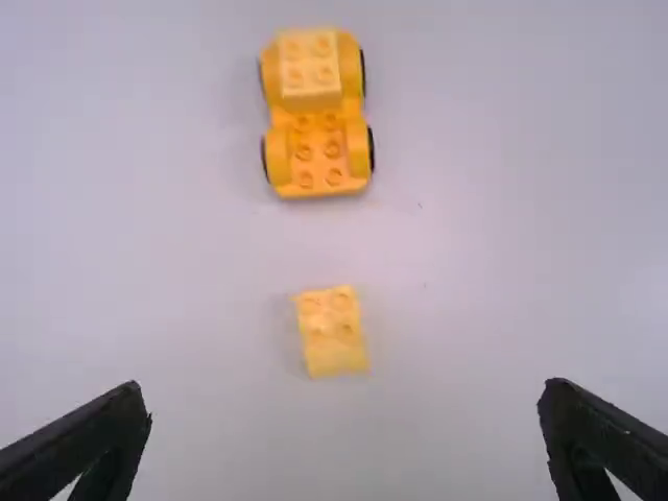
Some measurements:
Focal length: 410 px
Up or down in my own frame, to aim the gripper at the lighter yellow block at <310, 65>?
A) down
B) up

B) up

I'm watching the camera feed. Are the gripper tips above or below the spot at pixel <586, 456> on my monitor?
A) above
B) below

A) above

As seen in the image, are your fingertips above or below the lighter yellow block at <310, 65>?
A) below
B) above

A) below

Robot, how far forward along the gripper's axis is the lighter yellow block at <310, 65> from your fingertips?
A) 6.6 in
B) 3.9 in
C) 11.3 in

A) 6.6 in

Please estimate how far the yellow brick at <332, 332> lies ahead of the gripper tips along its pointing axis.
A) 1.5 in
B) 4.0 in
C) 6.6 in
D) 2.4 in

B) 4.0 in

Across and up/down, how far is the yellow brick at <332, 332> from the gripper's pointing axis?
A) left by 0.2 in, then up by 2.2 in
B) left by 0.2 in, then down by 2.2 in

B) left by 0.2 in, then down by 2.2 in

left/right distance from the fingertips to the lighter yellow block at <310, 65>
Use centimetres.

left by 1.8 cm

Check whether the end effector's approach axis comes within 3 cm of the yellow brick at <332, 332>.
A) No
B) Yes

A) No

